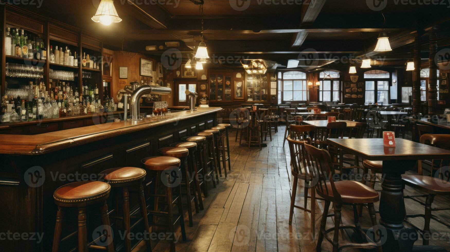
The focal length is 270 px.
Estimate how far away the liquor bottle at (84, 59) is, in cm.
534.8
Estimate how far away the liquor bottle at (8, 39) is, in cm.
366.8
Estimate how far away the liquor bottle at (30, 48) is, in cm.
403.5
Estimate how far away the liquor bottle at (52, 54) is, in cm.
450.4
